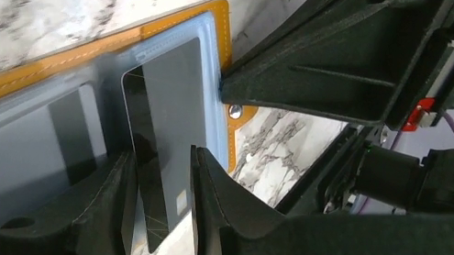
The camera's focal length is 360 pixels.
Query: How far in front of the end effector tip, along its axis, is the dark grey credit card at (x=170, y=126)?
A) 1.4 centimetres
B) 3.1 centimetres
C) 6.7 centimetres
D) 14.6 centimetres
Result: A
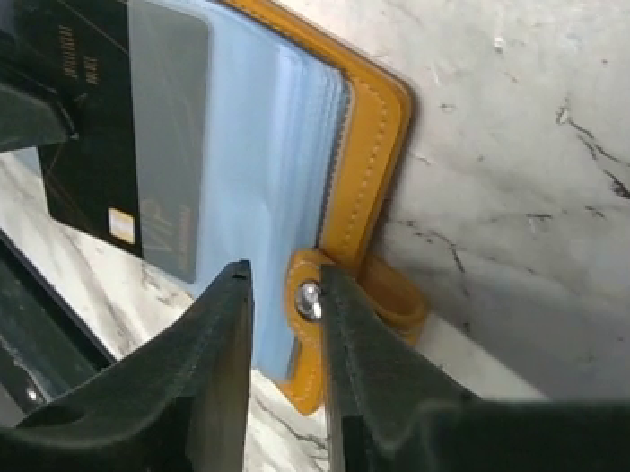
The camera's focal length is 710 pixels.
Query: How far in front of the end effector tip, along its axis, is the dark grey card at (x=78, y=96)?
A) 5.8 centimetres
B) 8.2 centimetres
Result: A
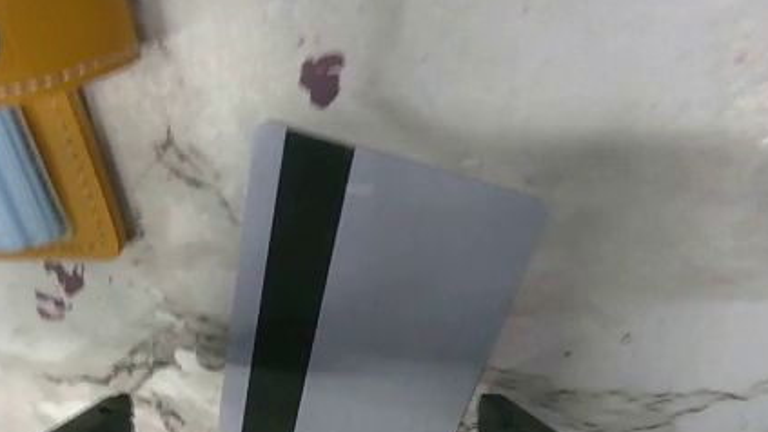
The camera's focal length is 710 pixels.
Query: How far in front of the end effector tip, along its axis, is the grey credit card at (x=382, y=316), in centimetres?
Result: 1.3 centimetres
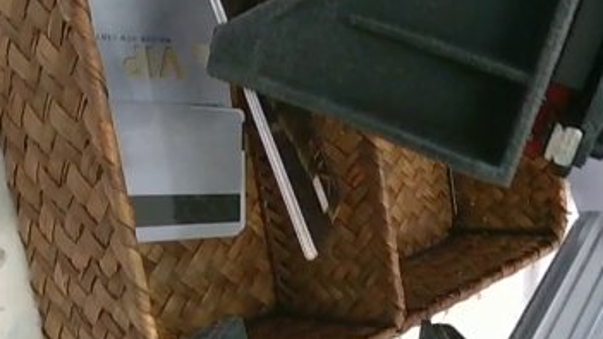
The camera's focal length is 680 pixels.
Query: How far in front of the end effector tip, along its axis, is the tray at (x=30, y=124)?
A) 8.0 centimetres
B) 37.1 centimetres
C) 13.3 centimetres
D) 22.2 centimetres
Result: A
